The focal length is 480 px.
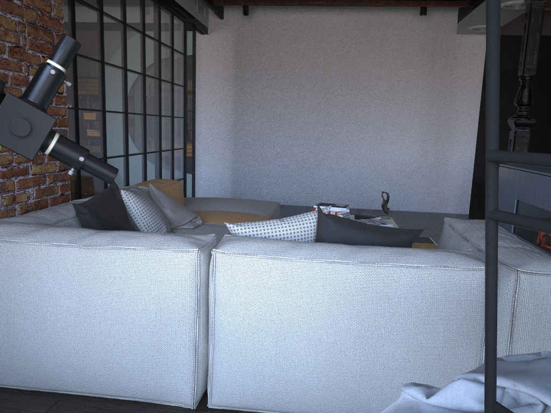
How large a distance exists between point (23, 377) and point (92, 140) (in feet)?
7.00

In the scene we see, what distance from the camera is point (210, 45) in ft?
22.1

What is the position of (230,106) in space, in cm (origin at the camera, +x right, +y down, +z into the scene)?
(-64, -148, 684)

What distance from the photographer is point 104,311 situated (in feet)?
5.93

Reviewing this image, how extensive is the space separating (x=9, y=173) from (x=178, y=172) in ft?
11.1

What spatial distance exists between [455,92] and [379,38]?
127cm

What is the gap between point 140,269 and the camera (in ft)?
5.91

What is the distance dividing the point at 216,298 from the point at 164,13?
4150 millimetres

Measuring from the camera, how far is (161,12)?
4930mm

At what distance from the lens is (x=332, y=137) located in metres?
6.75

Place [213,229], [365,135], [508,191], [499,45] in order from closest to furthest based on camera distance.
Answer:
[499,45] → [213,229] → [508,191] → [365,135]

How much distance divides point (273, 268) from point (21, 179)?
1565 millimetres

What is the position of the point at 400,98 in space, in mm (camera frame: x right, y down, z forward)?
(1721, -1527, 6565)

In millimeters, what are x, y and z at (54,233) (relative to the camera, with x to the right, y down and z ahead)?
(-884, 96, 1910)

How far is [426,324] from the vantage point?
1694 mm

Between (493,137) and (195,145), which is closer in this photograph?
(493,137)

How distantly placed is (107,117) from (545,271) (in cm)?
333

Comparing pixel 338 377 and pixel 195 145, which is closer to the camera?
pixel 338 377

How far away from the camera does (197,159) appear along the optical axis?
7022mm

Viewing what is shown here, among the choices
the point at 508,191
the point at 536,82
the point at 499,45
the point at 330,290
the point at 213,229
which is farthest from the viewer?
the point at 536,82

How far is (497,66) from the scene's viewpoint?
436 millimetres

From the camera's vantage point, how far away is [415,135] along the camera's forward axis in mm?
6624

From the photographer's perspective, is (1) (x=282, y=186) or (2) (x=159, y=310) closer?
(2) (x=159, y=310)
